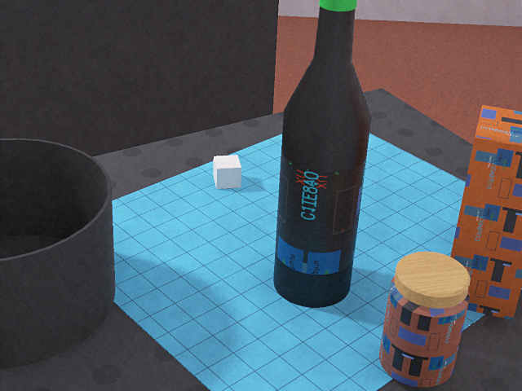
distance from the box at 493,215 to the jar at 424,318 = 133 mm
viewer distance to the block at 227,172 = 938 mm
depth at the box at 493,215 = 724 mm
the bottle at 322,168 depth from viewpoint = 696 mm
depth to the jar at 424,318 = 650 mm
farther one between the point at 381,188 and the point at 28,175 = The point at 381,188
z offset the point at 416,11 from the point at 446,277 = 3318 mm
